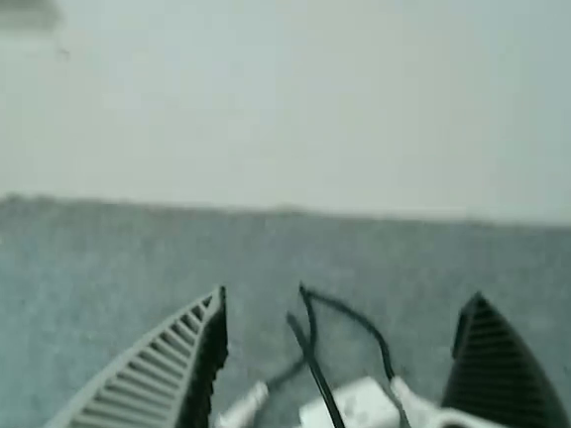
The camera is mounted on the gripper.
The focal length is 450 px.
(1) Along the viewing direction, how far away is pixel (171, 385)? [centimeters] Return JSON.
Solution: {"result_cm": 8.5}
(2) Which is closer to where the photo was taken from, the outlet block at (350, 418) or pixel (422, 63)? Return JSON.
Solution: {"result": "outlet block at (350, 418)"}
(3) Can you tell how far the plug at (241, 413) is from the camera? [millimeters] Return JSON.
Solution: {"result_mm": 257}
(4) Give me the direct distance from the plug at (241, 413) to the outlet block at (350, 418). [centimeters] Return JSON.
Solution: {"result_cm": 6.3}
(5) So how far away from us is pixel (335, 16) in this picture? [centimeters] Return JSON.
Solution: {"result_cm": 39.9}
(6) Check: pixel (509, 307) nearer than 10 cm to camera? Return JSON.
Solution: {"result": false}
